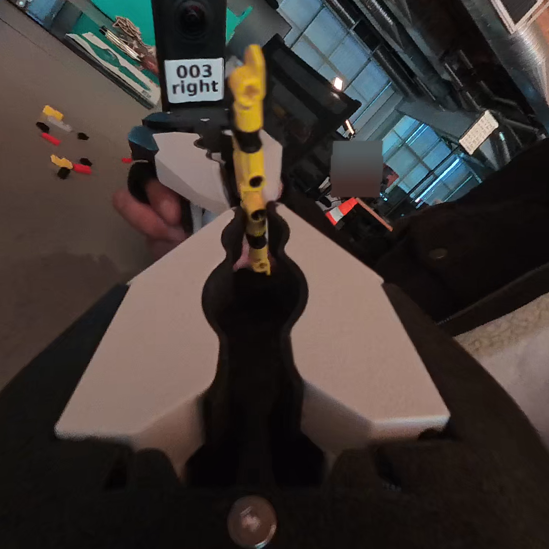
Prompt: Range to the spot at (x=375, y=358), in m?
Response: 0.079 meters

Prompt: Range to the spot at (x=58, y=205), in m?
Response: 0.285 meters

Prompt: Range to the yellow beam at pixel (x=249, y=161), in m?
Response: 0.119 meters

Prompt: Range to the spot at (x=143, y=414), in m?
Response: 0.068 meters

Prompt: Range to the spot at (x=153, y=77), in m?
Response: 0.993 meters

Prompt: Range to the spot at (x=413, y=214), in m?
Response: 0.402 meters

